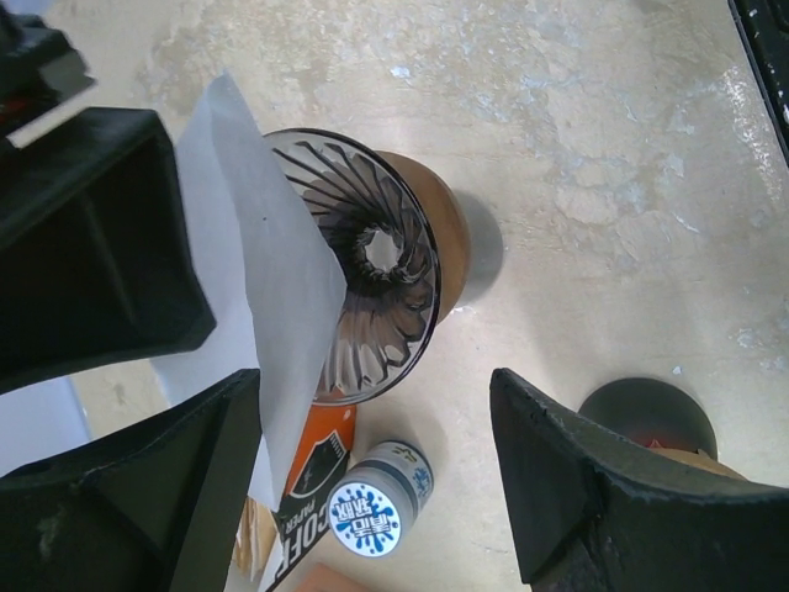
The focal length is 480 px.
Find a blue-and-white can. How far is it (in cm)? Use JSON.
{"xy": [379, 498], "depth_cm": 34.7}
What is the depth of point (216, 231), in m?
0.140
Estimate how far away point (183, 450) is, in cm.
9.1
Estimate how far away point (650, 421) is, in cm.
29.1
